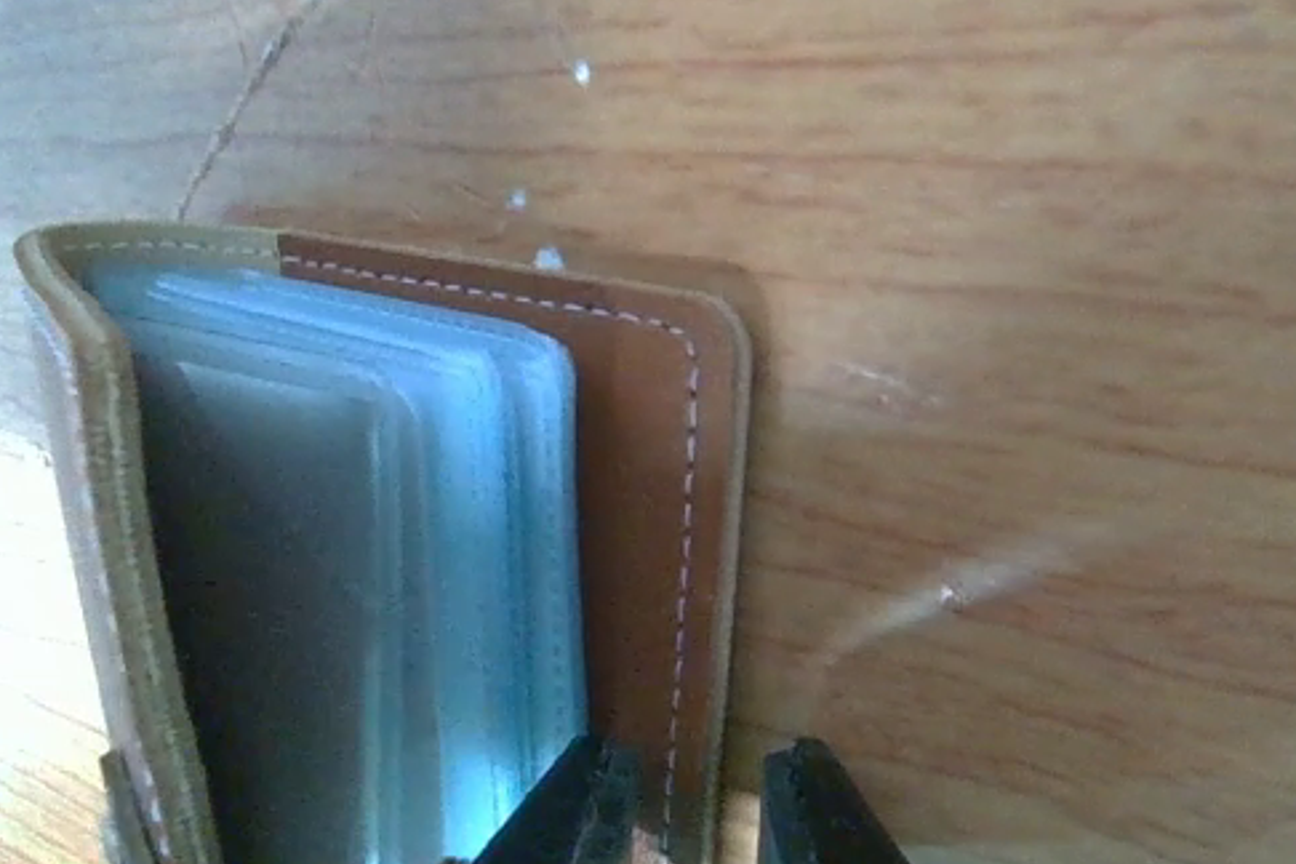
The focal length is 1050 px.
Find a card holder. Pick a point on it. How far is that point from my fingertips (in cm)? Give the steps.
Where the fingertips would meet: at (711, 779), depth ≈ 9.6 cm
Card holder: at (206, 428), depth ≈ 10.3 cm
Forward = object depth - fingertip depth = 10.3 - 9.6 = 0.7 cm
Right of the fingertips ≈ -5.0 cm
Down from the fingertips ≈ -3.2 cm
Distance = √(forward² + right² + down²) = √(0.7² + (-5.0)² + (-3.2)²) = 6.0 cm
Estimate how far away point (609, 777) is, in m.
0.080
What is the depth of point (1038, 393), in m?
0.075
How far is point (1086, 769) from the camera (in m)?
0.081
